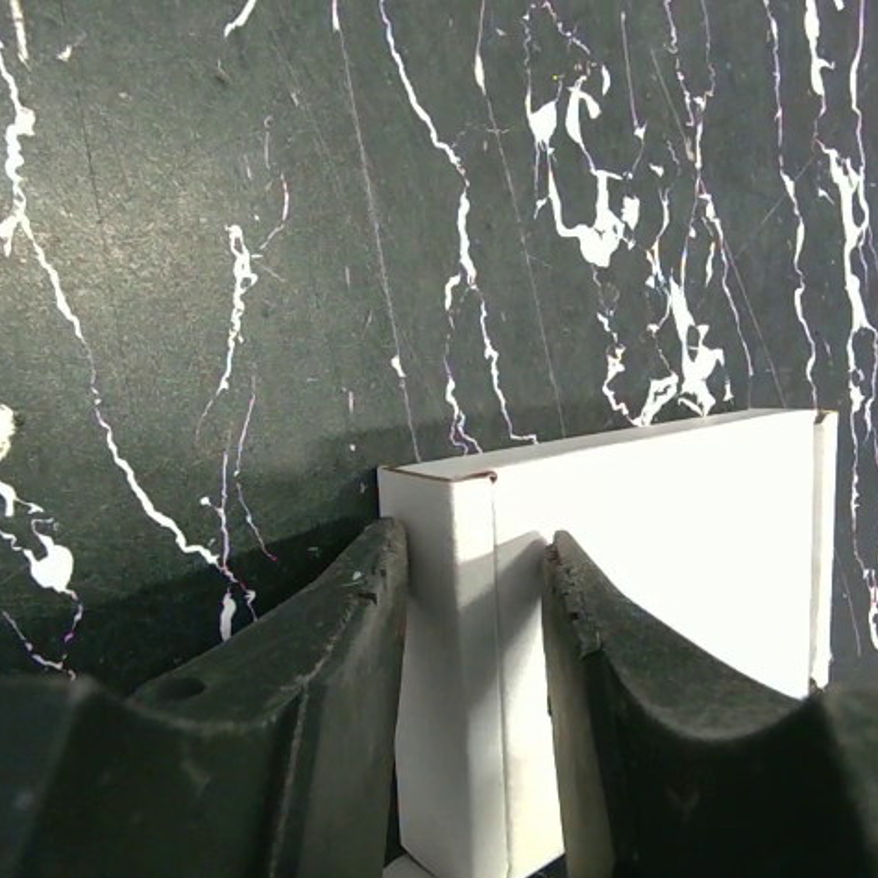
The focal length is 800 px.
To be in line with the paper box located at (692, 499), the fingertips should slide 0.048 m right.
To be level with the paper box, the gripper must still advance 0.023 m.
